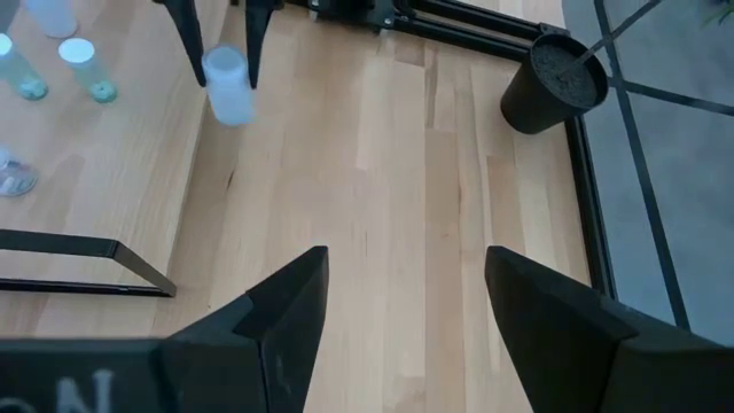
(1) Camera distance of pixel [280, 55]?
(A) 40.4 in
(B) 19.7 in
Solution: (B)
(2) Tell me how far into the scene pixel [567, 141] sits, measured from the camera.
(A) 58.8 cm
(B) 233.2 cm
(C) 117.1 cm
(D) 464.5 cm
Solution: (A)
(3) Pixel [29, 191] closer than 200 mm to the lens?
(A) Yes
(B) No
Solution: (B)
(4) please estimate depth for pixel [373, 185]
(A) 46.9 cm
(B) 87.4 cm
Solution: (A)
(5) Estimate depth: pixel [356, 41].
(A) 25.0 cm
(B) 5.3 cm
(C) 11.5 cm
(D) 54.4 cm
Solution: (D)
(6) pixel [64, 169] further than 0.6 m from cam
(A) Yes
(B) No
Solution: (B)
